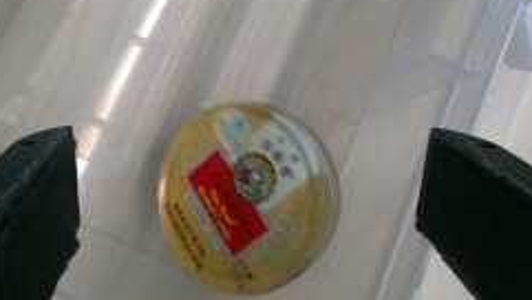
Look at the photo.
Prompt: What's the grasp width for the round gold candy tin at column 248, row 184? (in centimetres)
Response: approx. 7cm

